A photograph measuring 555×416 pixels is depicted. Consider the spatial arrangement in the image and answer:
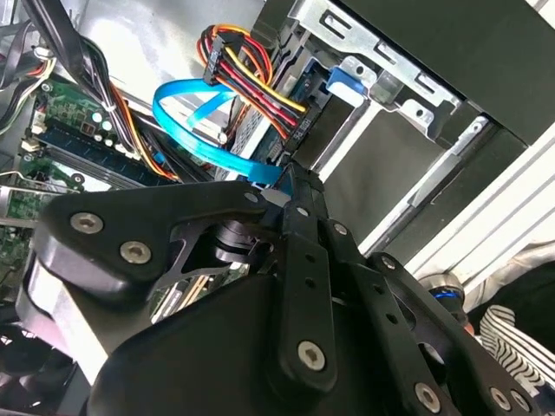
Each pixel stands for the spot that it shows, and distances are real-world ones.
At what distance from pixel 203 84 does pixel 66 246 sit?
0.14 metres

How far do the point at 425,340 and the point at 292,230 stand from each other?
0.05 metres

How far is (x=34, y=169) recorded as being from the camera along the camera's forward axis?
31.0 centimetres

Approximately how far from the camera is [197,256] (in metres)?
0.10

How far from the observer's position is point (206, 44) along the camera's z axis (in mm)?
159

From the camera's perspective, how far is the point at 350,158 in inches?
11.55

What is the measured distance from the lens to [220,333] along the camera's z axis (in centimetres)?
6.7

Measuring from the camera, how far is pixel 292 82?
0.16 m

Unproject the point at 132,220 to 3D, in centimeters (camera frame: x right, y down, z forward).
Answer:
(-3.3, 0.3, 7.8)

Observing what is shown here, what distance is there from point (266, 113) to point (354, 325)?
0.353ft

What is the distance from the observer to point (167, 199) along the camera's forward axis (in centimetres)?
9.1

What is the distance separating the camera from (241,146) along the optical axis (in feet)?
0.62

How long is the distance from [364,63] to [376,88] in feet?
0.06

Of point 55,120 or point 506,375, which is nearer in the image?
point 506,375

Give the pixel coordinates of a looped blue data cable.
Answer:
(190, 139)

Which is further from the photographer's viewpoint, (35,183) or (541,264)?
(541,264)

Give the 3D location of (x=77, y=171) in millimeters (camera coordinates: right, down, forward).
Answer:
(-181, -32, 313)

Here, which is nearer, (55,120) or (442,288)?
(55,120)
